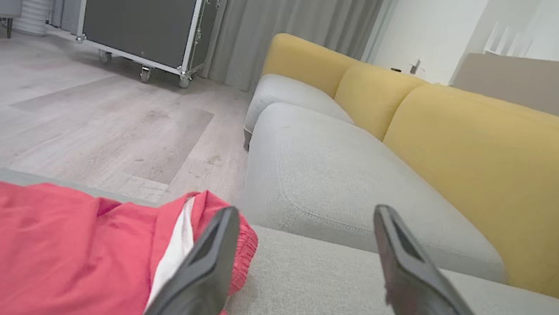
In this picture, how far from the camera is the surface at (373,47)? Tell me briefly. Approximately 11.0 ft.
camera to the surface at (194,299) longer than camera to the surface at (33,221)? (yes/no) no
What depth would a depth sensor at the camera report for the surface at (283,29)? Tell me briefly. Estimated at 11.5 ft.
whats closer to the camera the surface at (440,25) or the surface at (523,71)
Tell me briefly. It's the surface at (523,71).
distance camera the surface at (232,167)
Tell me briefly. It's about 5.2 ft away.
